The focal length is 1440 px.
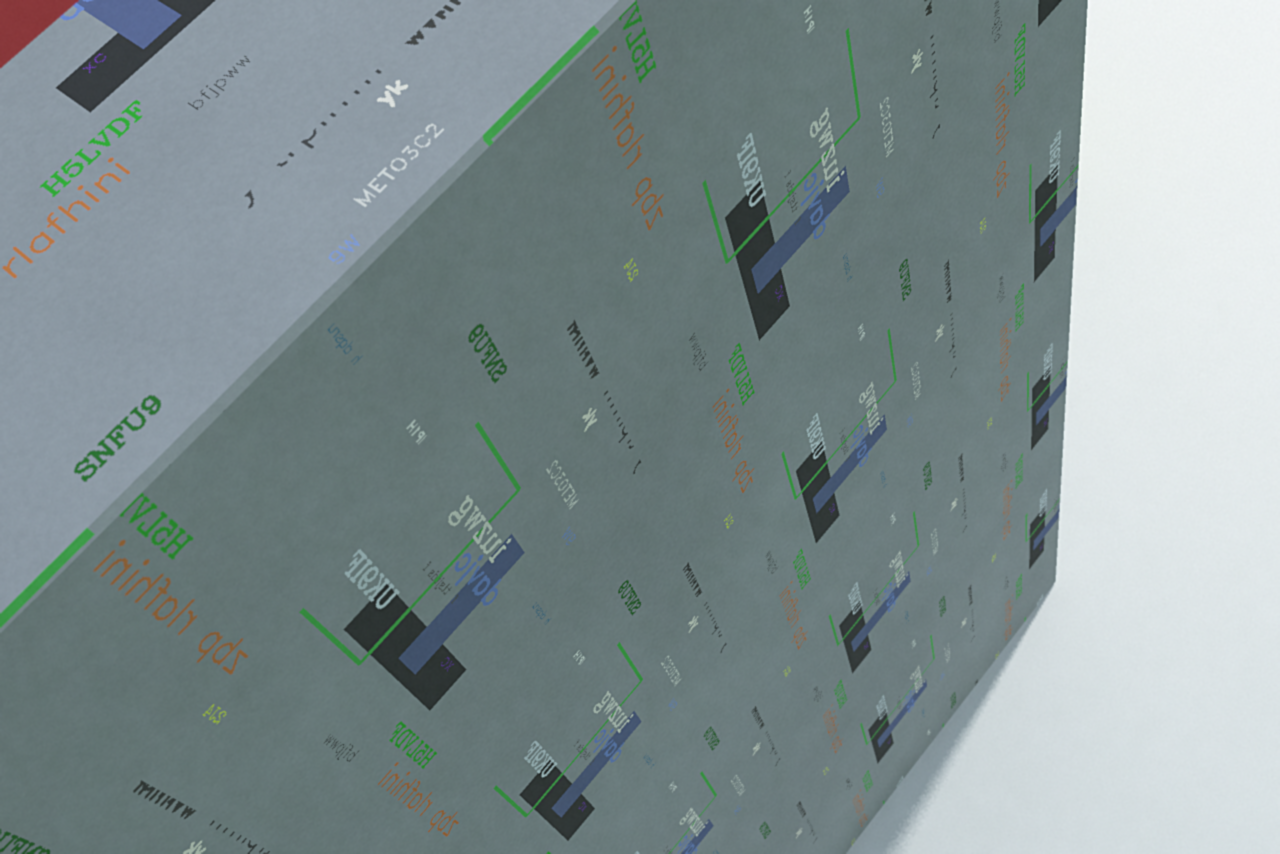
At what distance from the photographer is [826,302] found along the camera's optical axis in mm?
206

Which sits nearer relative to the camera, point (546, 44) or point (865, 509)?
point (546, 44)

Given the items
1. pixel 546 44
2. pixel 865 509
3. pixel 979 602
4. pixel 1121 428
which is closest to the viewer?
pixel 546 44

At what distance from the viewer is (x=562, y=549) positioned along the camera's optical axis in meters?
0.185

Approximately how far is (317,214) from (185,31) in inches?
1.30

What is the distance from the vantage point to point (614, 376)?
173 mm

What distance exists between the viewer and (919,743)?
15.15 inches

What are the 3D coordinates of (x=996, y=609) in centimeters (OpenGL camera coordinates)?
(9.2, -4.7, -37.4)

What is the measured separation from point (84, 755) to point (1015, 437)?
0.723ft

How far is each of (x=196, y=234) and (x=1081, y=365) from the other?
354 mm

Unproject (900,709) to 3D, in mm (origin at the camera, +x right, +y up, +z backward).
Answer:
(64, -69, -352)

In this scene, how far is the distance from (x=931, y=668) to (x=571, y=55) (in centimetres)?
24.9

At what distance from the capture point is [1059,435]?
33.4cm

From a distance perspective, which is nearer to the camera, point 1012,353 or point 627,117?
point 627,117

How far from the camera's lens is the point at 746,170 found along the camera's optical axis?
17.2 centimetres

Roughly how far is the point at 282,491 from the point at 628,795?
4.95 inches

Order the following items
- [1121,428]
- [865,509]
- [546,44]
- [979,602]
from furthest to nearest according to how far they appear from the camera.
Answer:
[1121,428]
[979,602]
[865,509]
[546,44]

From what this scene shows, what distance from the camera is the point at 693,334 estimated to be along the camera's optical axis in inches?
7.16

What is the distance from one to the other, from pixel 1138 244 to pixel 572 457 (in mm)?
336

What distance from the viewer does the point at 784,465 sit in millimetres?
224

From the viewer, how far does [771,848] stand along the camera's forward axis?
0.328 m

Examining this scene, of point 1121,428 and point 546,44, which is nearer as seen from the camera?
point 546,44

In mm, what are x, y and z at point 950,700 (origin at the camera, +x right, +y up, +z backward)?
(83, -73, -386)
